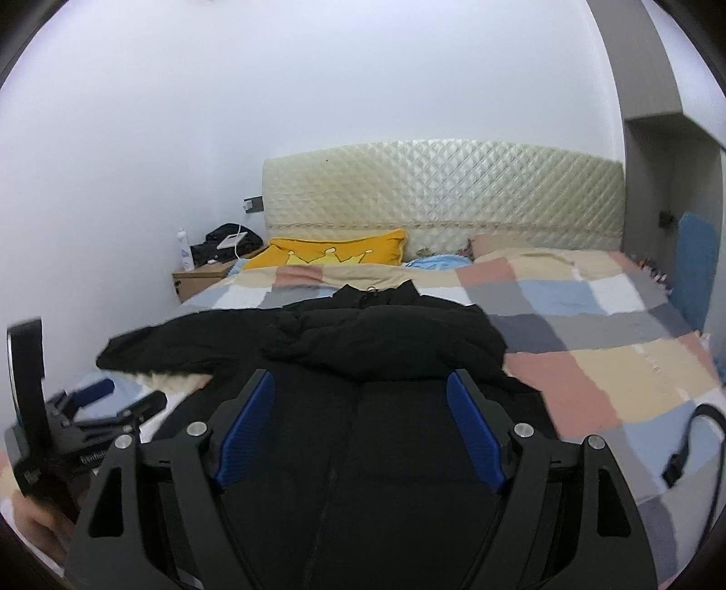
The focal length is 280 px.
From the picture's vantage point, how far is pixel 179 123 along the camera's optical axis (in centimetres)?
110.5

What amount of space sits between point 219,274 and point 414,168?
3.186 feet

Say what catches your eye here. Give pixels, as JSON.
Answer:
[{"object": "black cable", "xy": [674, 469]}]

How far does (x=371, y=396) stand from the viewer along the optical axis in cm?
39.3

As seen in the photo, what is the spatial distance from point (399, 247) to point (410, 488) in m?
0.951

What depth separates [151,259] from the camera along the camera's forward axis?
112.2cm

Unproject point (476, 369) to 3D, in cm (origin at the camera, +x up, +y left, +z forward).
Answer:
(-10.8, -17.9, 39.6)

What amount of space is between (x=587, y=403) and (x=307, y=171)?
4.280 feet

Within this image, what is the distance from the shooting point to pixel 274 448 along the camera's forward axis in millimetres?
303

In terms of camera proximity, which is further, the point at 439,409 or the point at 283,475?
the point at 439,409

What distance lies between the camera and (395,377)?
0.416 meters

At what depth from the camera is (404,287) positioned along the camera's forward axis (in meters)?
0.699

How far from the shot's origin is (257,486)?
0.243 metres

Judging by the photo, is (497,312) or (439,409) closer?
(439,409)

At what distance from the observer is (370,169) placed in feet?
3.613

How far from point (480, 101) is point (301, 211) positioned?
3.209 ft

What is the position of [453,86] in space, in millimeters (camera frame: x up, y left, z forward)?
(928, -408, 912)

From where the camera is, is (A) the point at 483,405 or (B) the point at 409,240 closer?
(A) the point at 483,405
